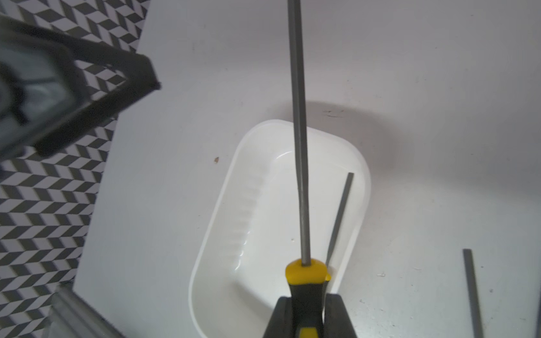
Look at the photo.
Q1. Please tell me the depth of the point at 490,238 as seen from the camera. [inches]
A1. 7 in.

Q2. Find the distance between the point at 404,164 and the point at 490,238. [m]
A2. 0.10 m.

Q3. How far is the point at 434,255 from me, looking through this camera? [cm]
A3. 21 cm.

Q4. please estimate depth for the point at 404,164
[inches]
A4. 9 in.

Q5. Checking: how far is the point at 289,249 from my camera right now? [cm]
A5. 28 cm.

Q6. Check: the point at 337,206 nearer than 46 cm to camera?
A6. Yes.

